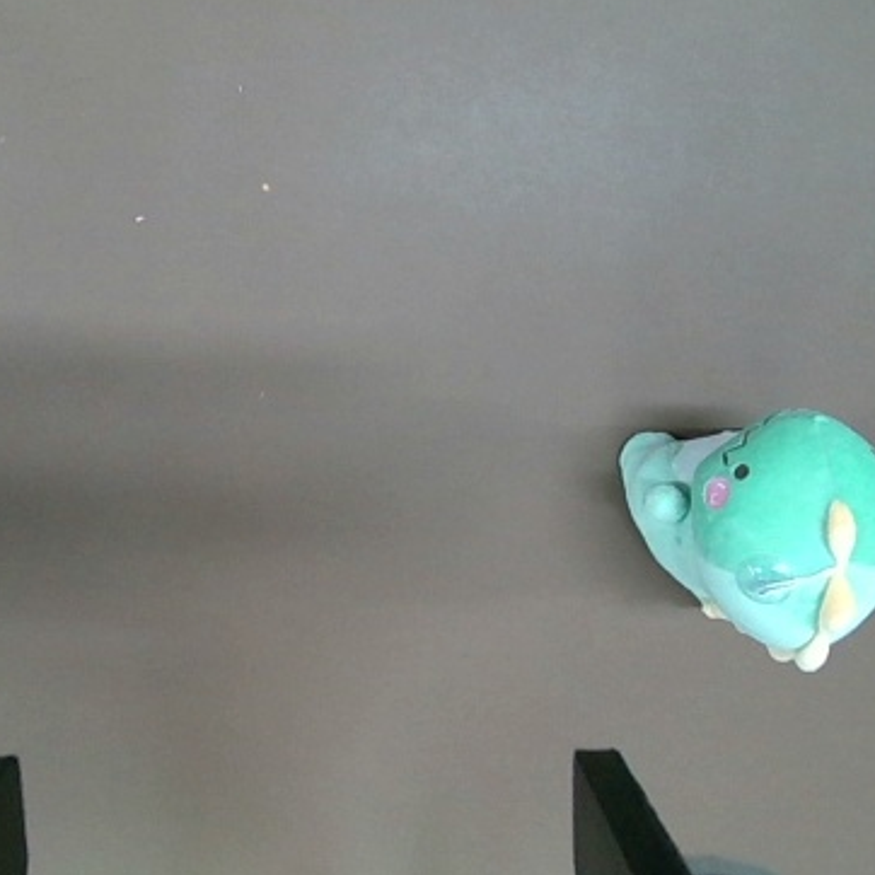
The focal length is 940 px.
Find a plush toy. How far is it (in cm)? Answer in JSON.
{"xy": [772, 516], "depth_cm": 45.5}
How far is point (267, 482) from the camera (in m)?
0.630
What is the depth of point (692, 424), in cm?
61.3
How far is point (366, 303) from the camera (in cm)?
60.2
